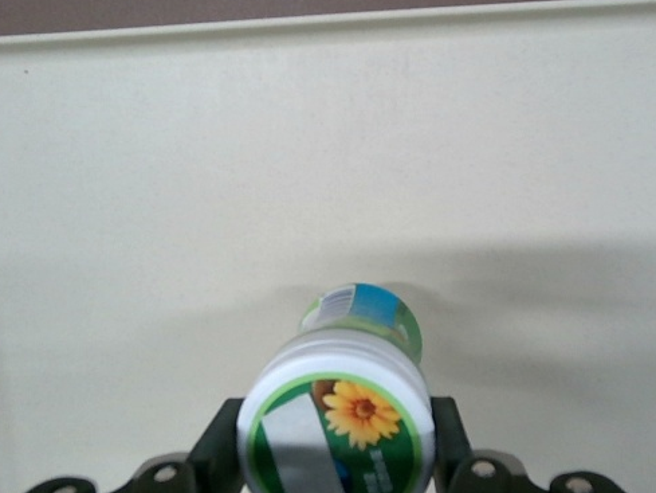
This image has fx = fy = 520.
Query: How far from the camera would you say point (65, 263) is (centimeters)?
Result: 26.9
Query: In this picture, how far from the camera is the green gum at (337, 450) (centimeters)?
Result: 13.5
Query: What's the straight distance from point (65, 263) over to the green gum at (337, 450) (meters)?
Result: 0.194
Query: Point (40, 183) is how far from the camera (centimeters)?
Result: 26.4
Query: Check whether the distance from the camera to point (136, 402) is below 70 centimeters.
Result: yep
